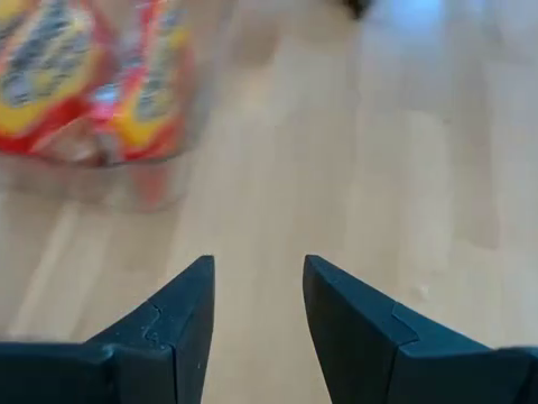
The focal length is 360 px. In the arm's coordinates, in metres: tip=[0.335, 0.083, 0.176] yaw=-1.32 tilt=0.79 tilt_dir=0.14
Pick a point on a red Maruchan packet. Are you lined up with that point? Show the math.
Red Maruchan packet: at (20, 111)
Spot straight below the gripper: (212, 332)
Offset right in the image ≈ -0.133 m
Offset up in the image ≈ 0.126 m
Image right, in the arm's axes = (cos(yaw), sin(yaw)) = (cos(-1.32), sin(-1.32)) = (0.248, -0.969)
Image up, in the arm's axes = (-sin(yaw), cos(yaw)) = (0.969, 0.248)
Move = offset right · image right + offset up · image up = -0.133 · (0.248, -0.969) + 0.126 · (0.969, 0.248) = (0.089, 0.160) m
Target = tip + move = (0.335, 0.083) + (0.089, 0.160) = (0.424, 0.243) m
Length of the move = √(0.089² + 0.160²) = 0.183 m
Lined up (within 0.02 m)? 0.183 ≥ 0.02, so no
